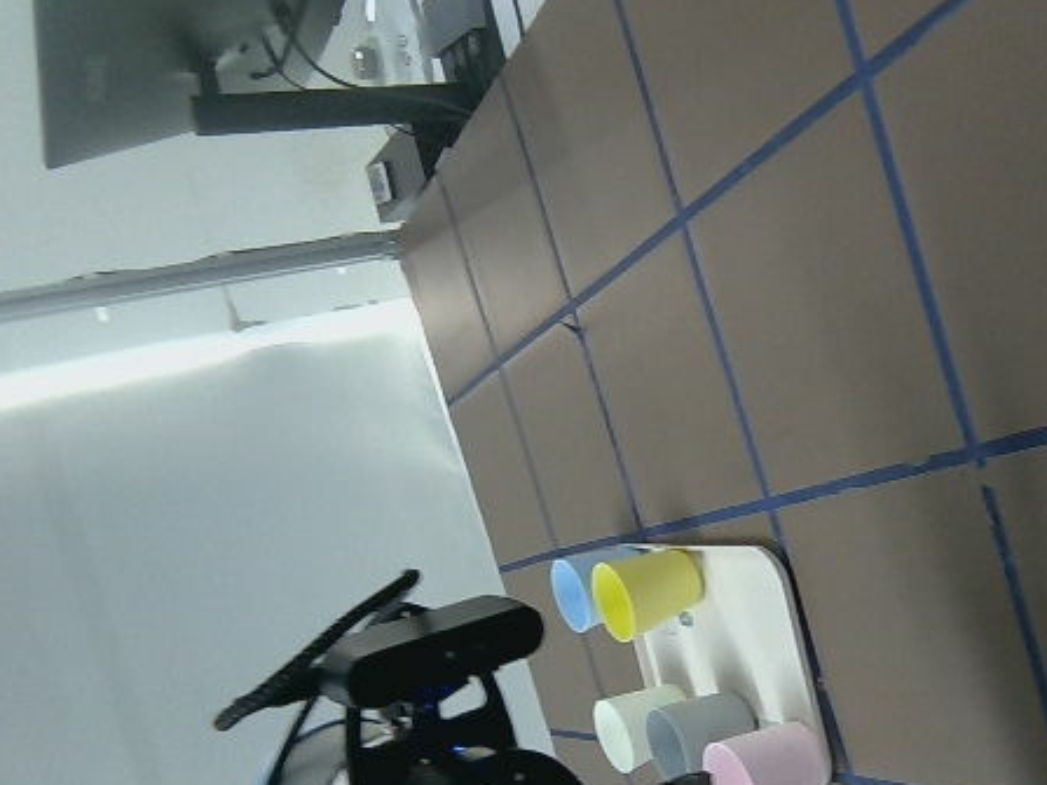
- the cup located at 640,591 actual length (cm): 10.0
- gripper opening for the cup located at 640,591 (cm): 6.5
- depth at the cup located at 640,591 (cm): 99.5
